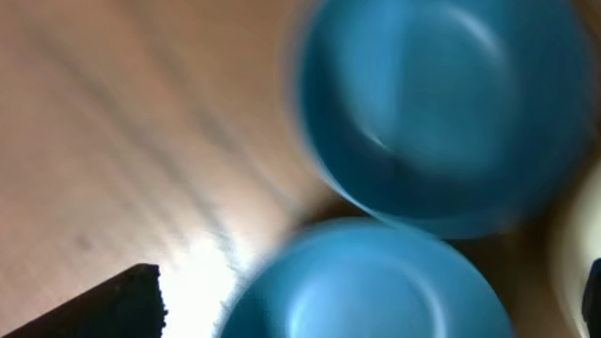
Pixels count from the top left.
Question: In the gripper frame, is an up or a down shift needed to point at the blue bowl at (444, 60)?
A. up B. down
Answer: B

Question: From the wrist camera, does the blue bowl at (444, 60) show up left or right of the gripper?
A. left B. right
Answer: B

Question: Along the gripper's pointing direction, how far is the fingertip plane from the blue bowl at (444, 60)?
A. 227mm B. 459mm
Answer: A

